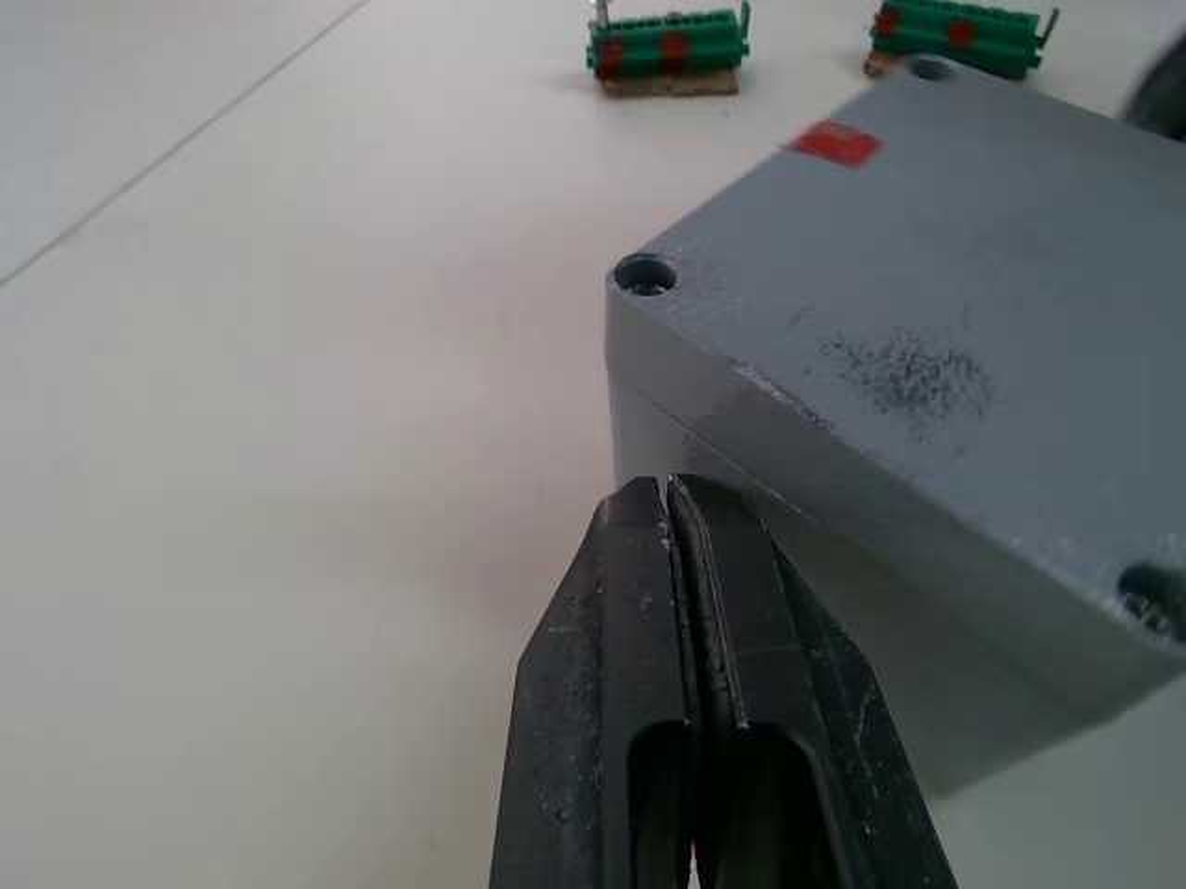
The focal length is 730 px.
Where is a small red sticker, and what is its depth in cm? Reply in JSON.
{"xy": [834, 141], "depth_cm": 10.4}
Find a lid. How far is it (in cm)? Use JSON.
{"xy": [925, 278], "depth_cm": 8.7}
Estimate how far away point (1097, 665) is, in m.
0.066
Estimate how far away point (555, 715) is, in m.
0.061
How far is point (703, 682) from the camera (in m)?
0.065
